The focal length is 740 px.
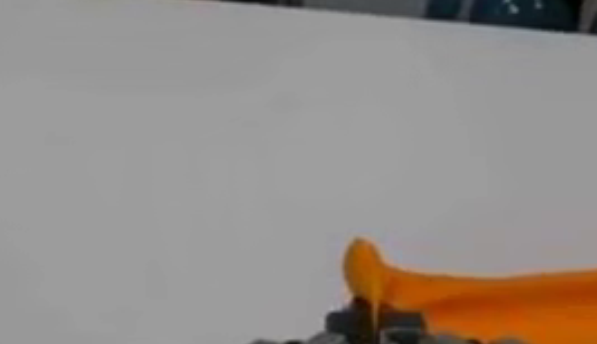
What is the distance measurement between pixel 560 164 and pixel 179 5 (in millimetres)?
257

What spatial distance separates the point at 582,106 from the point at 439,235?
182mm

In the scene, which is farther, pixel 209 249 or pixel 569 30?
pixel 569 30

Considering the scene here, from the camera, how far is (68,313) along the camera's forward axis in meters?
0.274

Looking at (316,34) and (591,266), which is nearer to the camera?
(591,266)

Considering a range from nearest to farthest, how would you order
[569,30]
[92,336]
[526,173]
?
[92,336] → [526,173] → [569,30]

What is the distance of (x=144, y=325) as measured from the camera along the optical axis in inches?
10.82

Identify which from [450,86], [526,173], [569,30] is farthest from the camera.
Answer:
[569,30]

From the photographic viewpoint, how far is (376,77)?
17.59 inches

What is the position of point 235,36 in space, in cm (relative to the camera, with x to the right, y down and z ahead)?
(-3.8, -8.4, 45.7)

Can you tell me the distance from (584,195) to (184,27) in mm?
256

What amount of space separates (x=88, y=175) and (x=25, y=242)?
48 millimetres

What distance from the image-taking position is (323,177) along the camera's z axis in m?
0.360

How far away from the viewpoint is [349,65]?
45.1cm

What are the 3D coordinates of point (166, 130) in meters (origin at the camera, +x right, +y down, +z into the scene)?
(-0.065, -0.021, 0.370)

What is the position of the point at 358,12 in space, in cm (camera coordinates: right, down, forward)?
(13.7, -35.9, 163.6)

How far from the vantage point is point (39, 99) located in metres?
0.374

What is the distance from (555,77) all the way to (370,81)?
5.42 inches

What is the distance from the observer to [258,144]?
37.4 centimetres

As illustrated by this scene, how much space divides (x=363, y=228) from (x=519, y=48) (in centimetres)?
24.6

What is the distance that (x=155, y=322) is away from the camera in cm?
27.6

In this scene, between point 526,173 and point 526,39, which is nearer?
point 526,173

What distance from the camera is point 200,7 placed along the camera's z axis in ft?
1.575
